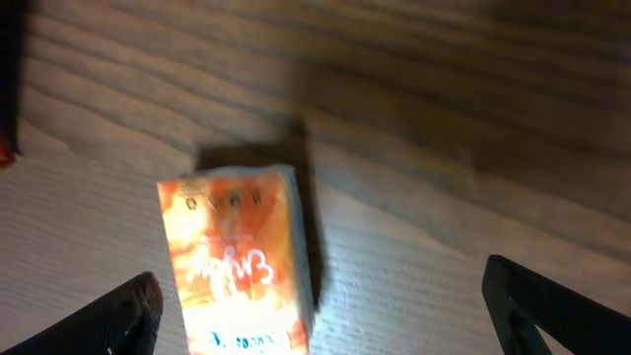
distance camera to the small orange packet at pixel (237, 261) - 0.117m
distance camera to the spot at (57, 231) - 0.163m
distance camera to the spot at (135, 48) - 0.138m
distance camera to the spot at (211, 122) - 0.139m
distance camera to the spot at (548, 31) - 0.112m
